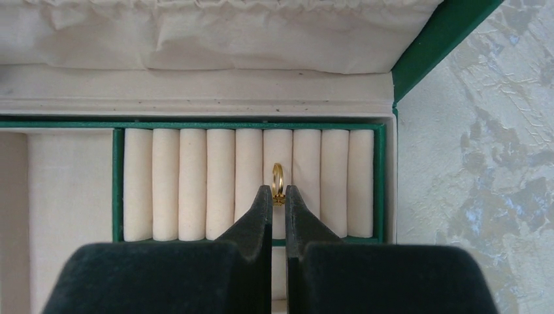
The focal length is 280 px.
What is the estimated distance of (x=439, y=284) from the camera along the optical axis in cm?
3.1

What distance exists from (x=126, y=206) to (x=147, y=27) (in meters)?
0.094

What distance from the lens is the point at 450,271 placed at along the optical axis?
1.24 inches

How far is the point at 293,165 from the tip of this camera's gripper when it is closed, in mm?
19

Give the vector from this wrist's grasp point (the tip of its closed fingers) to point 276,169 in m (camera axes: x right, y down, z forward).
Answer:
(-0.001, -0.011, 0.005)

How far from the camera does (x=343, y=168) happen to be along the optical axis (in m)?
0.162

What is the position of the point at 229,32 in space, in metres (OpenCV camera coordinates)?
(-0.022, -0.054, 0.117)

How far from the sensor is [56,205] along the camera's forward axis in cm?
16.7

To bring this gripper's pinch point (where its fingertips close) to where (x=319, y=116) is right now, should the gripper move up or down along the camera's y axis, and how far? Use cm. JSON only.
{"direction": "up", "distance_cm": 4.0}

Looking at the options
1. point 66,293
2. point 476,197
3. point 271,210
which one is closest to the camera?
point 66,293

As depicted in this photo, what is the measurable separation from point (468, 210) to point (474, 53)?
12.5 centimetres

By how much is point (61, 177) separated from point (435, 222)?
0.262 m

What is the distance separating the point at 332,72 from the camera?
0.153 meters

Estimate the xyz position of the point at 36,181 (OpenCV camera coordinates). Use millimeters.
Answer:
(-145, 12, 165)

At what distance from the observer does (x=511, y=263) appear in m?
0.228

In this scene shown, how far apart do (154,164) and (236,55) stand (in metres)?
0.075

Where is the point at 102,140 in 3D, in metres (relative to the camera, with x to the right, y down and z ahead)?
(-0.106, -0.013, 0.167)

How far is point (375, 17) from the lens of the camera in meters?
0.117

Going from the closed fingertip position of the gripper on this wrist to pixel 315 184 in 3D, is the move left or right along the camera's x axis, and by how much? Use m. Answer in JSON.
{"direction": "right", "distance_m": 0.021}

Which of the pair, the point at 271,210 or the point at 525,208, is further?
the point at 525,208

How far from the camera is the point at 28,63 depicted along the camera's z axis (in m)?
0.141

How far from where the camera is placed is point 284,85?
0.507 feet

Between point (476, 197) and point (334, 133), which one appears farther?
point (476, 197)

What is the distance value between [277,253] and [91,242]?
0.478 feet

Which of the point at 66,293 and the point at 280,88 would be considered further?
the point at 280,88

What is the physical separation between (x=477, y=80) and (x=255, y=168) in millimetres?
194

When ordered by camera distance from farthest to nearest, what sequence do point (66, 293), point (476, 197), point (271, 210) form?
point (476, 197), point (271, 210), point (66, 293)
